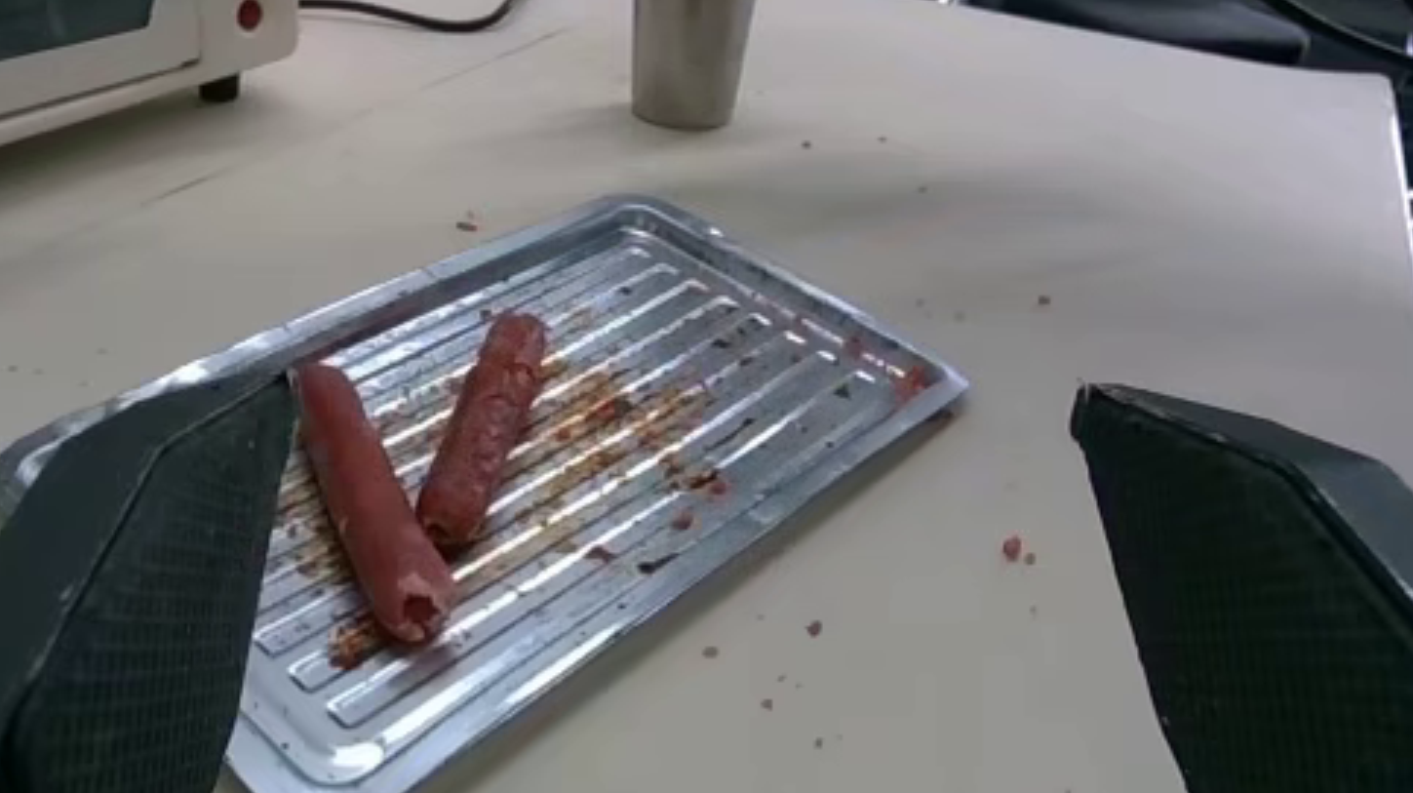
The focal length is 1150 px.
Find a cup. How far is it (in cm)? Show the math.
Position in the image: (697, 19)
Endpoints: (631, 27), (746, 29)
Size in the image = √((746 − 631)² + (29 − 27)²) = 115 px
Physical size ≈ 5.0 cm
Distance = focal length × physical size ÷ size in the image = 1150 × 5.0 ÷ 115 = 50.0 cm
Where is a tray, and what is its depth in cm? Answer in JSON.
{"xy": [639, 431], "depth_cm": 30.1}
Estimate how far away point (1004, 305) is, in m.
0.388
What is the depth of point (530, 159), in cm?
46.9
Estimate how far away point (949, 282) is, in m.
0.400
